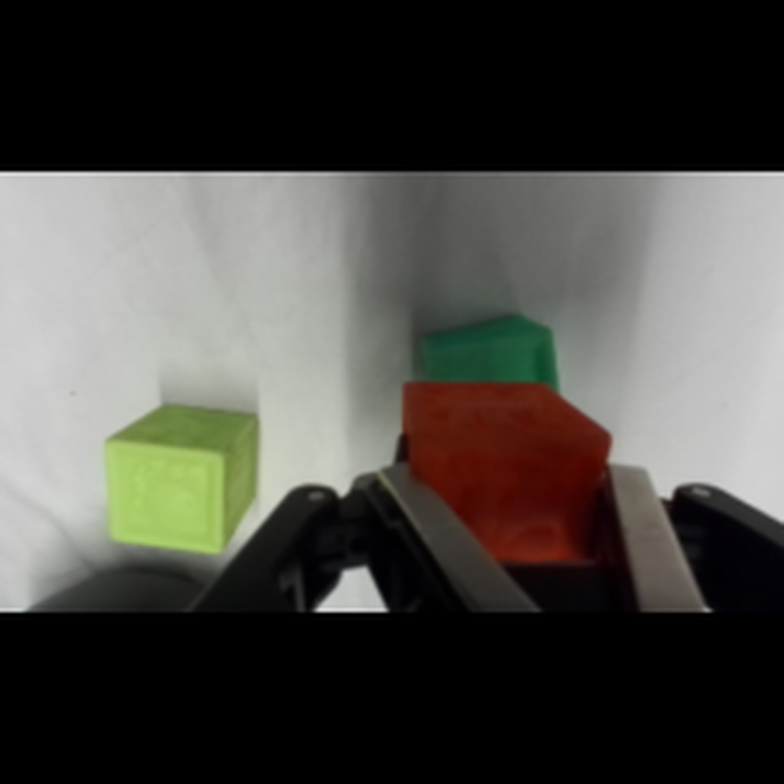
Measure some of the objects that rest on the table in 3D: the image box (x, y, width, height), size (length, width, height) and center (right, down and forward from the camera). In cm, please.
- lime green block: [105, 406, 154, 147]; [5.9, 5.8, 4.9]; [-10.4, 4.2, 22.3] cm

